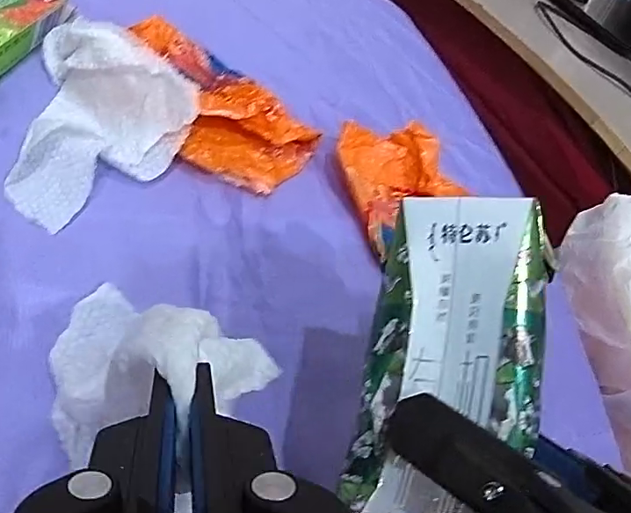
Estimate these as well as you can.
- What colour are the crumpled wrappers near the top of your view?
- They are mostly orange.
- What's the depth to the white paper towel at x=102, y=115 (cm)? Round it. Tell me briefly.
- It's roughly 26 cm from the lens.
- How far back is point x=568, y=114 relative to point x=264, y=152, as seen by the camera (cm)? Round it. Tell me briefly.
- That's about 27 cm.
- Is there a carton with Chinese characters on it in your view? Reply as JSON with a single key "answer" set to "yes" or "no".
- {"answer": "yes"}
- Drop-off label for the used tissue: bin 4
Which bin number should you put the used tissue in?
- Bin 4
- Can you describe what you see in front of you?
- I see a table with a purple covering, with crumpled white tissues and crumpled orange wrappers lying on it. One black gripper is at a white tissue, and another black gripper part is at a green and white carton with Chinese writing. Dark red fabric and part of a pale surface with a black cable are visible at the upper right.
